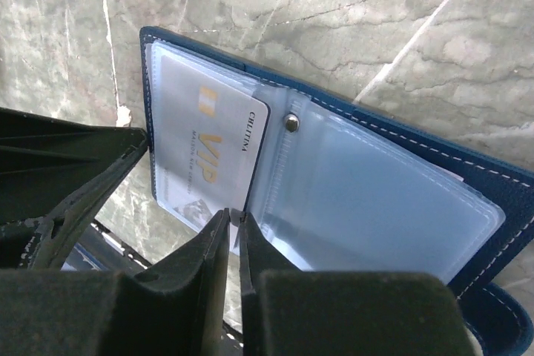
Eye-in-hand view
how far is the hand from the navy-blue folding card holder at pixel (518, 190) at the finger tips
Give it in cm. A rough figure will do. Around 10cm.
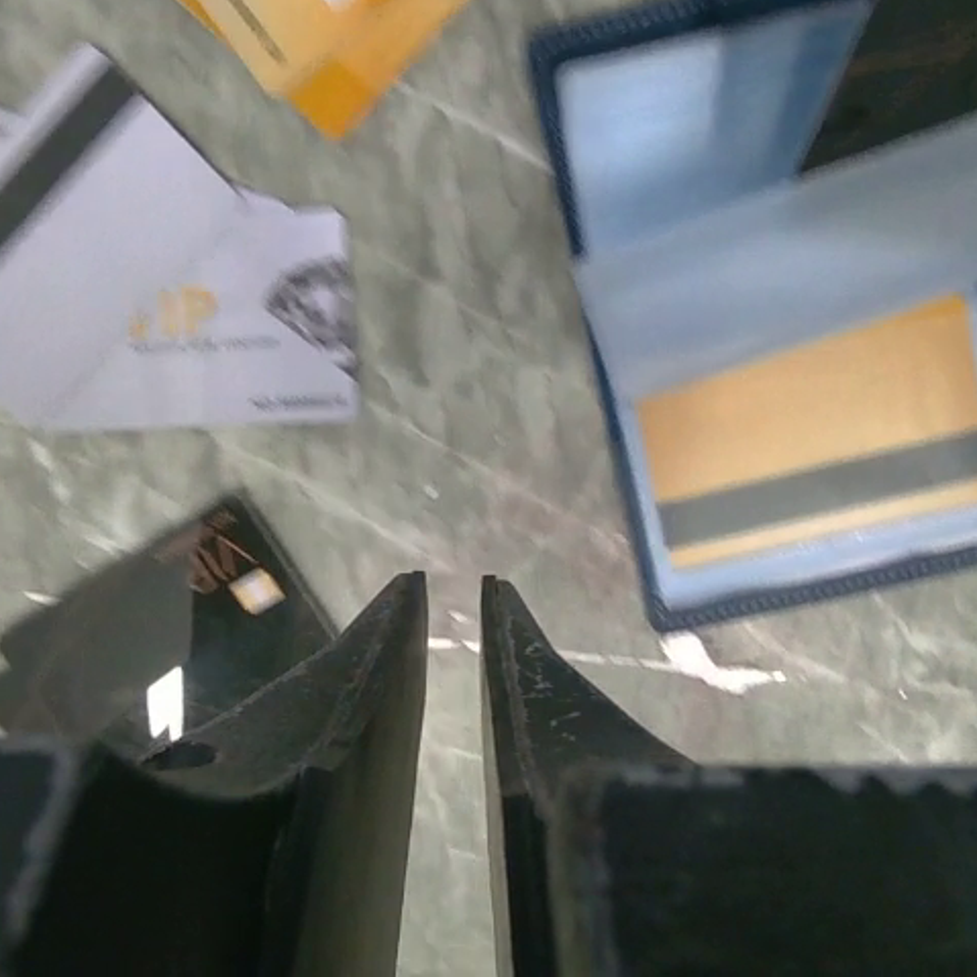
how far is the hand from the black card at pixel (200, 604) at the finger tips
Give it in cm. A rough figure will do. Around 12cm.
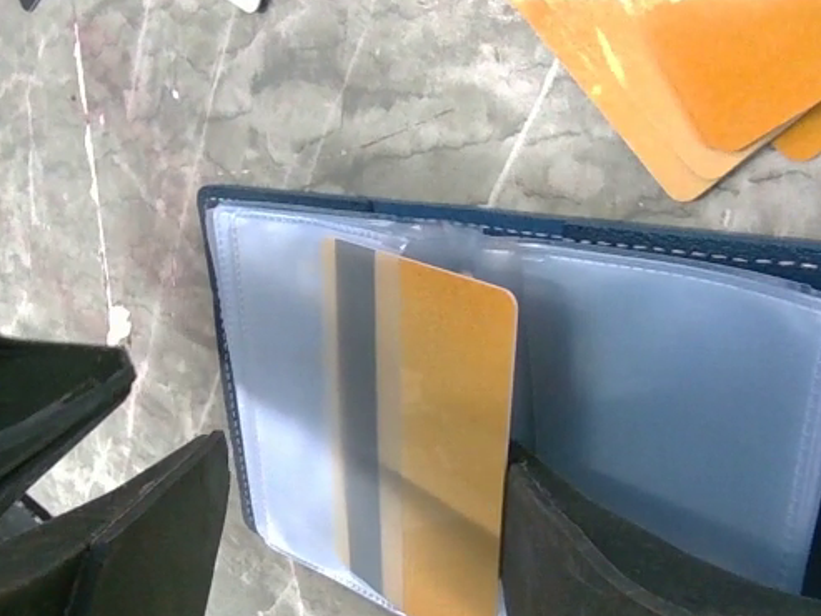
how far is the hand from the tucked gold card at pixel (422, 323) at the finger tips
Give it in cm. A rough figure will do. Around 3cm.
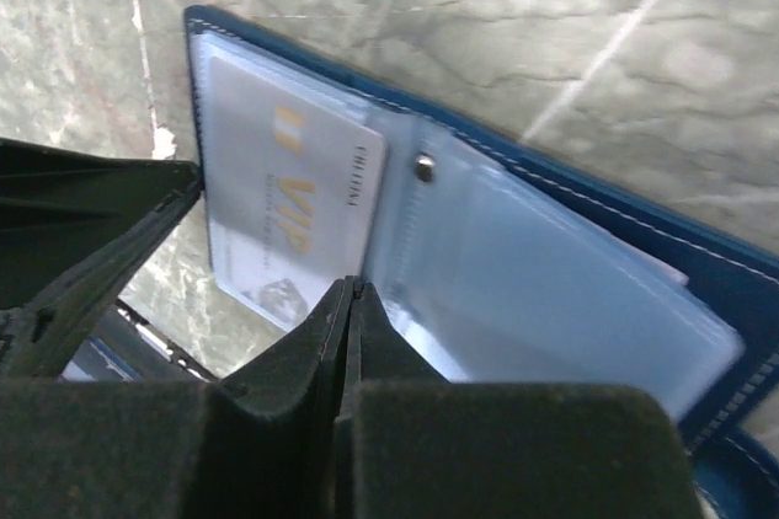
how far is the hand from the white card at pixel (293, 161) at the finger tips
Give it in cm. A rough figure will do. Around 4cm.
